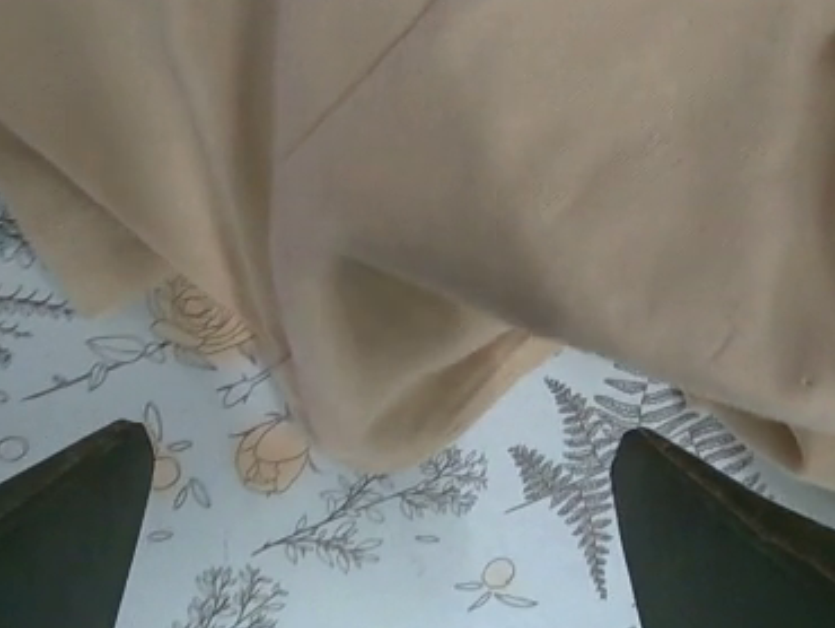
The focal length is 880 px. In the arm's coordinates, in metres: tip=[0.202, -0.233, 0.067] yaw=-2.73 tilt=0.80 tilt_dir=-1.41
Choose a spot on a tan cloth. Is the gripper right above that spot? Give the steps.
Tan cloth: at (466, 77)
Going straight down, the gripper lands at: (328, 406)
Error right in the image ≈ 0.014 m
Error up in the image ≈ 0.062 m
Image right, in the arm's axes = (cos(yaw), sin(yaw)) = (cos(-2.73), sin(-2.73)) = (-0.916, -0.400)
Image up, in the arm's axes = (-sin(yaw), cos(yaw)) = (0.400, -0.916)
Move = error right * image right + error up * image up = 0.014 * (-0.916, -0.400) + 0.062 * (0.400, -0.916) = (0.012, -0.062) m
Goal = tip + move = (0.202, -0.233) + (0.012, -0.062) = (0.214, -0.295) m
Length of the move = sqrt(0.012^2 + (-0.062)^2) = 0.063 m
Lined up (within 0.02 m)? 0.063 >= 0.02, so no
